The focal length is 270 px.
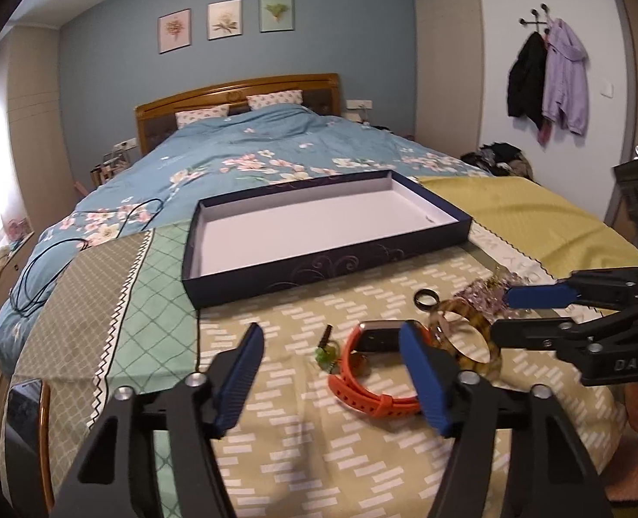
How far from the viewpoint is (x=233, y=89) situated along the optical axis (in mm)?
1813

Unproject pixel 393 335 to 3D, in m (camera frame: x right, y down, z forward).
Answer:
(0.046, 0.047, 0.155)

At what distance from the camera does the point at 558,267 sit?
0.716 feet

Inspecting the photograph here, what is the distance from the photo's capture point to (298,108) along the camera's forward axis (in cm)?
179.6

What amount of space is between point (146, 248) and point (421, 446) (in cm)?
36.0

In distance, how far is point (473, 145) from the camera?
5.776ft

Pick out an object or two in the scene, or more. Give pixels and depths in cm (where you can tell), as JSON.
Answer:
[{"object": "blue floral quilt", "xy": [263, 160]}, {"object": "phone", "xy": [22, 425]}, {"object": "small green charm", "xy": [326, 356], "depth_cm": 16.1}, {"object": "shallow dark blue box", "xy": [324, 263], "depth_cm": 22.3}, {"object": "orange watch", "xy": [367, 394], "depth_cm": 12.4}, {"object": "black ring", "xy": [425, 299]}]

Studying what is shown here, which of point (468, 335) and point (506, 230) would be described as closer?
point (468, 335)

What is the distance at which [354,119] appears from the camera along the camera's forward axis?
2.279 metres

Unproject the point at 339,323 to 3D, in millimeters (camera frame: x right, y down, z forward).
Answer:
(15, 48, 193)

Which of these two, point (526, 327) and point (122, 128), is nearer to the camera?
point (526, 327)

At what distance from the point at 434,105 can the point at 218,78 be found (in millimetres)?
1976

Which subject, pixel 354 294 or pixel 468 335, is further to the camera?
pixel 354 294

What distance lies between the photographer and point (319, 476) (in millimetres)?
102

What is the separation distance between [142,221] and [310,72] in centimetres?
205.8

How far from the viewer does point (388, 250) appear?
0.239 meters

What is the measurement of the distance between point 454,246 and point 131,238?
43.1cm

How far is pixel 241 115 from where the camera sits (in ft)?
5.828
